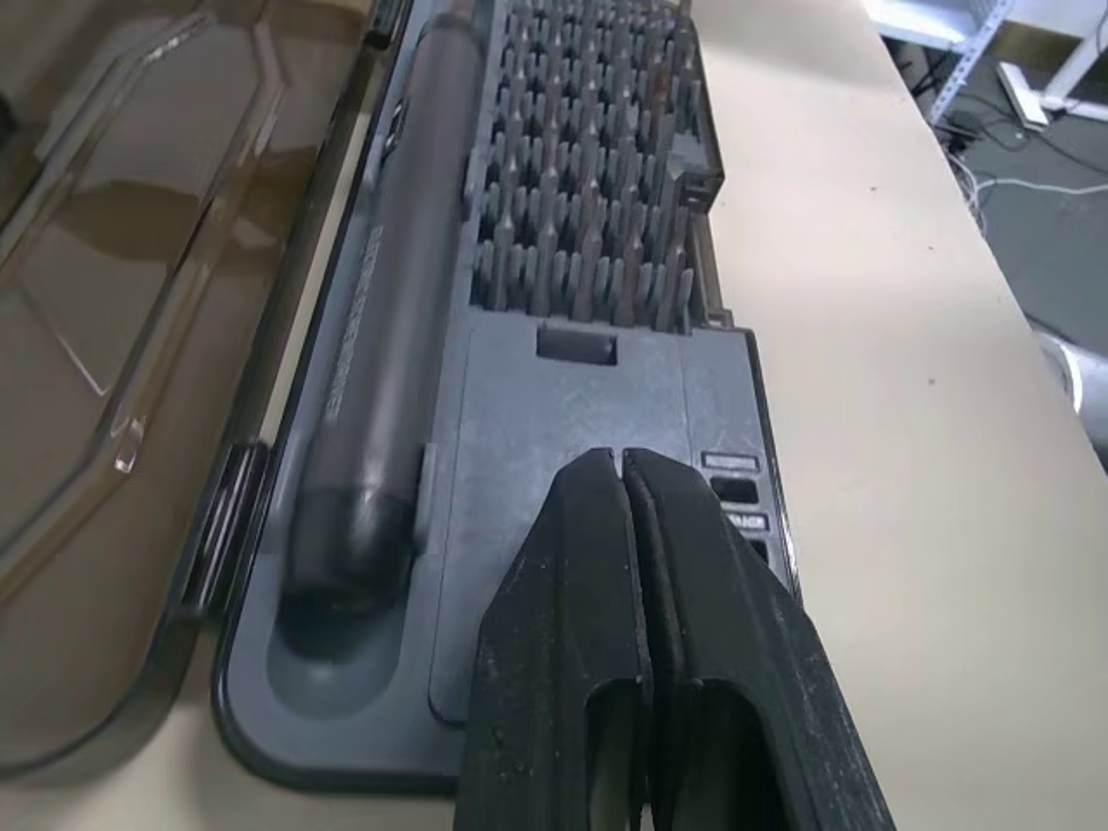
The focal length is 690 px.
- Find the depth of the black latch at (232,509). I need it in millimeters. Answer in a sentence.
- From the lens, the black latch at (232,509) is about 103 millimeters away.
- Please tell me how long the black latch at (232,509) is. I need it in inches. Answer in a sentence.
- The object referred to as the black latch at (232,509) is roughly 1.1 inches long.
